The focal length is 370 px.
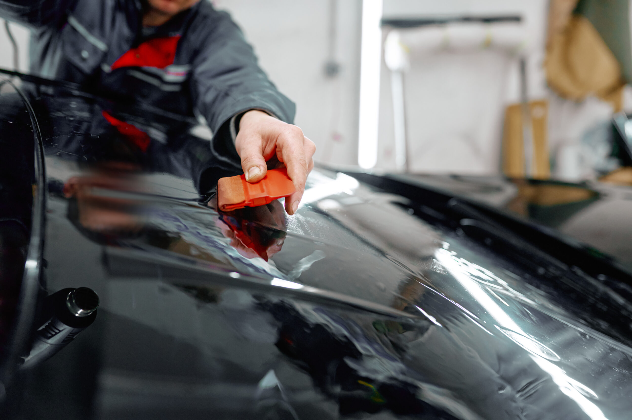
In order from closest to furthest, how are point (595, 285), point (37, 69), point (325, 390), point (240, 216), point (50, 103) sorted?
point (325, 390), point (240, 216), point (50, 103), point (595, 285), point (37, 69)

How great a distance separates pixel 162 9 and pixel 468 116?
2.15 metres

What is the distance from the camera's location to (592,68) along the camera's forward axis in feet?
7.41

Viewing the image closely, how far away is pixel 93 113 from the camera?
480 millimetres

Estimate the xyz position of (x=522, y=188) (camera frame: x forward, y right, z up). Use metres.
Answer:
(0.85, 0.48, 0.05)

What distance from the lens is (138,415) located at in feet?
0.80

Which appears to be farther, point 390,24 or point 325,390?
point 390,24

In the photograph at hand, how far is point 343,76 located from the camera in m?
2.14

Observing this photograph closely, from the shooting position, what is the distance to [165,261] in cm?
27

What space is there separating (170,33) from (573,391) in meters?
0.85

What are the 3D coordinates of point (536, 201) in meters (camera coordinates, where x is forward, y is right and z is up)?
(0.76, 0.46, 0.02)

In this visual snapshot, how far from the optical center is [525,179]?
0.93 metres

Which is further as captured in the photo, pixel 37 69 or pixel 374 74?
pixel 374 74

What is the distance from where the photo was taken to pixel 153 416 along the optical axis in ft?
0.80

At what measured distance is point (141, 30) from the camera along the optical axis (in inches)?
29.0

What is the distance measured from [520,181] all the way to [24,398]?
3.23ft

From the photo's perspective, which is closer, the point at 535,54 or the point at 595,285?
the point at 595,285

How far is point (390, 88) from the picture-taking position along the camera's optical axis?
229 centimetres

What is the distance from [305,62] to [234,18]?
1.40 ft

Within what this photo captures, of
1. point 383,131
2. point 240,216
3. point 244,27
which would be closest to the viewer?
point 240,216

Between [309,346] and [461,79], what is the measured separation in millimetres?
2474

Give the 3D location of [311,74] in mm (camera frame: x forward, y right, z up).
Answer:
(2053, -25, 756)

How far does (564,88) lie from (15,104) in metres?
2.86
